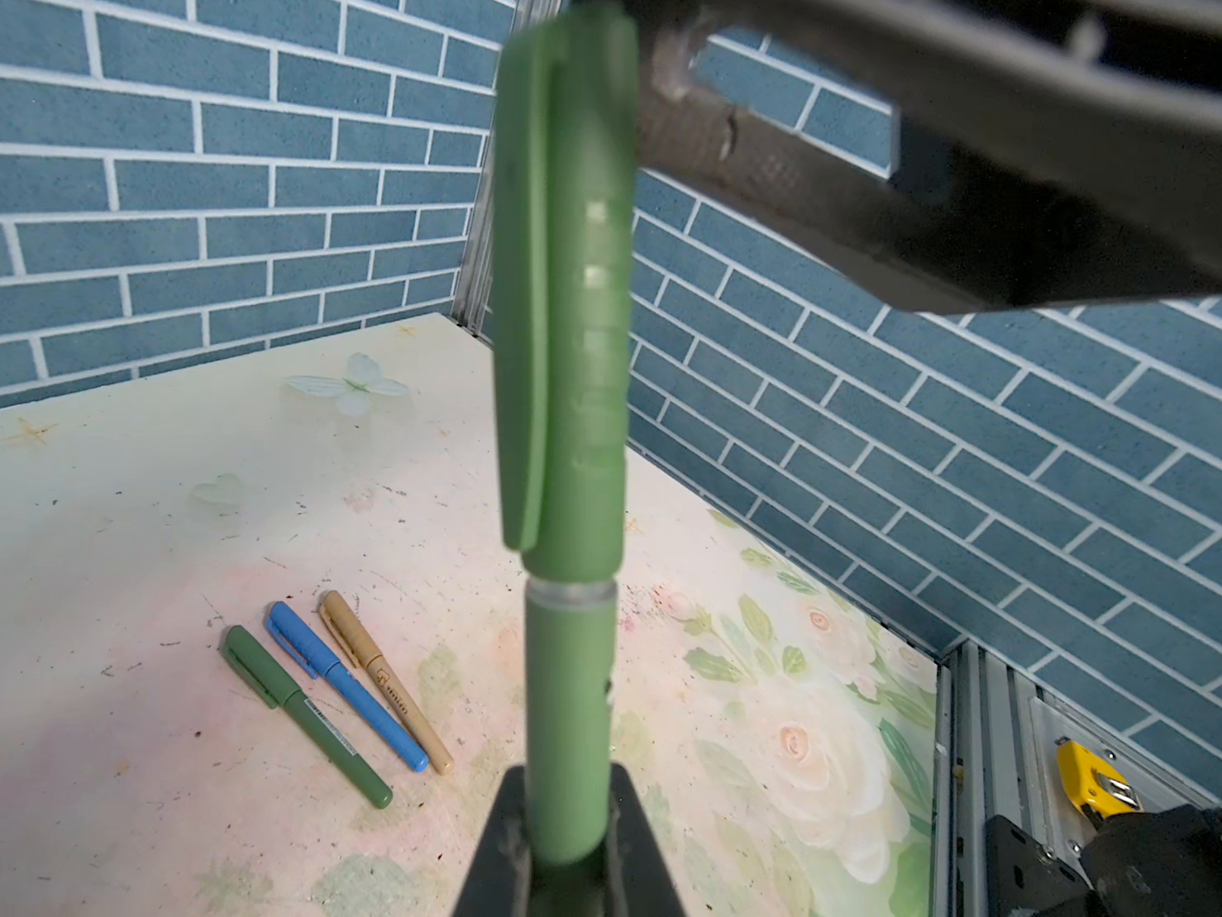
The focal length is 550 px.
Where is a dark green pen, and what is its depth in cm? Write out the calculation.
Pixel: (243, 650)
Endpoints: (225, 635), (390, 801)
Apparent size = √((390 − 225)² + (801 − 635)²) = 234 px
Real size ≈ 13.4 cm
Distance from the camera = focal length × real size / apparent size = 550 × 13.4 / 234 = 31.5 cm
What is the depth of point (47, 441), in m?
0.397
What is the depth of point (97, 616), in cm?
32.4
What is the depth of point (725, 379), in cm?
64.0
